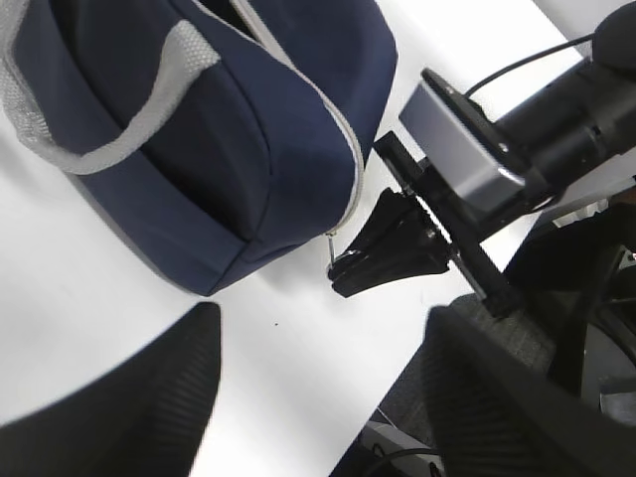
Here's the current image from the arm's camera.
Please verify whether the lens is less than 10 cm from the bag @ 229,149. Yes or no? No.
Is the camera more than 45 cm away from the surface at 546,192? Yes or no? No.
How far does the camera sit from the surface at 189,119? Approx. 20.6 cm.
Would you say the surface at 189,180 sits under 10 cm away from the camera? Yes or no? No.
